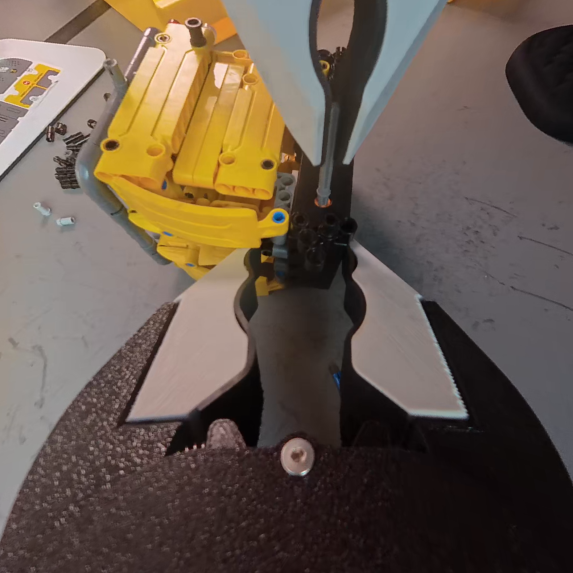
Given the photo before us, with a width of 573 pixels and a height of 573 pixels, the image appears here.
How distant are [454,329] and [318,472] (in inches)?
2.20

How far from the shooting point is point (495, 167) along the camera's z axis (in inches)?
7.72

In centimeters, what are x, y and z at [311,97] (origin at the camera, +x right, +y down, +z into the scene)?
(0.7, -4.9, 7.3)

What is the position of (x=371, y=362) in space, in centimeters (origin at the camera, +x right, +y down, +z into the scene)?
(2.2, 1.9, 7.4)

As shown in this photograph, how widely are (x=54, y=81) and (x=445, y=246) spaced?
38.9cm

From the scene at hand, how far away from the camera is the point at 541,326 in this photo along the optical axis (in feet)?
0.501

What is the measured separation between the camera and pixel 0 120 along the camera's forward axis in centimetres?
27.0

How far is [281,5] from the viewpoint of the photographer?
58 mm

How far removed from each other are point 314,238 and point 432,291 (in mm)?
97

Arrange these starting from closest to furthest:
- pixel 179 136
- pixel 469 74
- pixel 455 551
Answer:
pixel 455 551
pixel 179 136
pixel 469 74

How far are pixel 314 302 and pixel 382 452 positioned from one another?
0.409 feet

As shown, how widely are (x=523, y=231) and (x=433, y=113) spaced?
121 mm

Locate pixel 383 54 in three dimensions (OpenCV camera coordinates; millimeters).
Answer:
(24, -56, 66)

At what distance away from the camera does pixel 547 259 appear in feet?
0.545

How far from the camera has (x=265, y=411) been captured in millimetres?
157

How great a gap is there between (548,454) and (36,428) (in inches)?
8.65

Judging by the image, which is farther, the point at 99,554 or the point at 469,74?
the point at 469,74

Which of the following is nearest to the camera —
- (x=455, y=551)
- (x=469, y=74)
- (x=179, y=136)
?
(x=455, y=551)

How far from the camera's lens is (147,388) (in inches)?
2.81

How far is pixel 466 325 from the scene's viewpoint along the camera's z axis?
15.9 cm

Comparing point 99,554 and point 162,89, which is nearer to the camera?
point 99,554

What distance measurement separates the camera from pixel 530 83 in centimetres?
20.6
